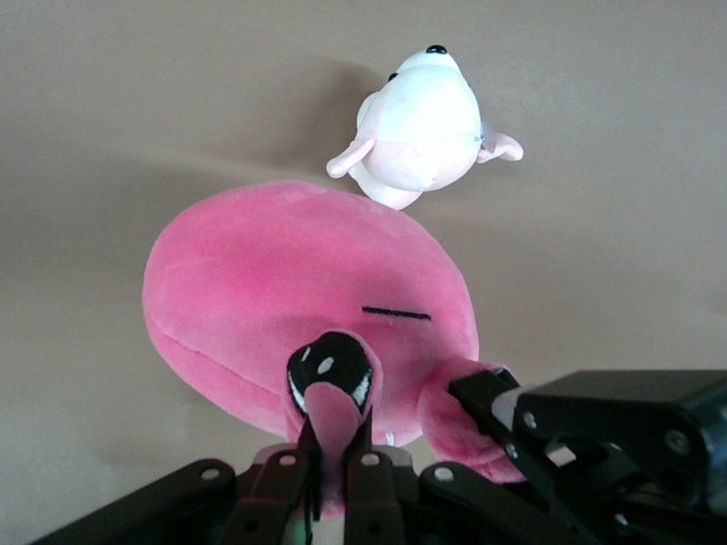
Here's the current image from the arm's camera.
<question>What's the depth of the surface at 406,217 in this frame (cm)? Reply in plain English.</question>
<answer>Approximately 21.9 centimetres.</answer>
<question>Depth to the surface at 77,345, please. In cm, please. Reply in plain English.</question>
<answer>About 50.5 centimetres.</answer>
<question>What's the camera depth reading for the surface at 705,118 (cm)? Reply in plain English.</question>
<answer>Maybe 54.0 centimetres.</answer>
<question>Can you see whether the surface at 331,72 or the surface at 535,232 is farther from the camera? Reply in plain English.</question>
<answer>That would be the surface at 535,232.</answer>
